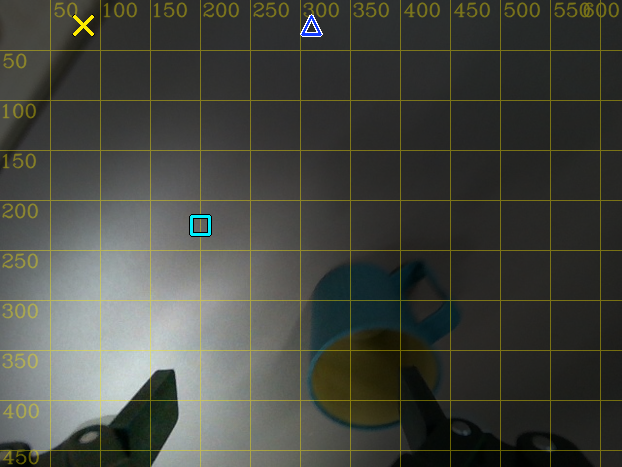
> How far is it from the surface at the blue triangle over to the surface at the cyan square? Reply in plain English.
~163 millimetres
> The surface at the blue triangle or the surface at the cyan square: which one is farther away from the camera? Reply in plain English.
The surface at the cyan square sits farther back.
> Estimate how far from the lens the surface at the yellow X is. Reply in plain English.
The depth is 237 millimetres.
